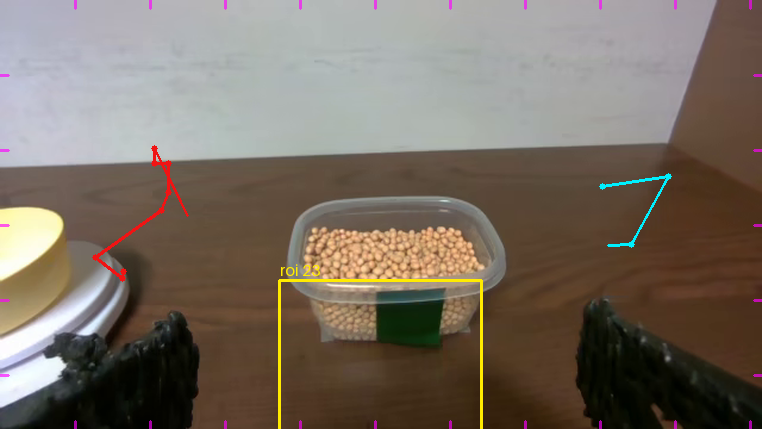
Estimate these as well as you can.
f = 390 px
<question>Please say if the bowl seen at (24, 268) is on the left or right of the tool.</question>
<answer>Pretty sure it's left.</answer>
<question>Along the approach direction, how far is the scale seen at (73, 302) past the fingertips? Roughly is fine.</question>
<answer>Approx. 16 centimetres.</answer>
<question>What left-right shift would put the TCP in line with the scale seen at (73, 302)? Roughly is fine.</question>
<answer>23 centimetres left or so.</answer>
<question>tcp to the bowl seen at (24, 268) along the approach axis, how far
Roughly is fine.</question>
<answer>Around 14 centimetres forward.</answer>
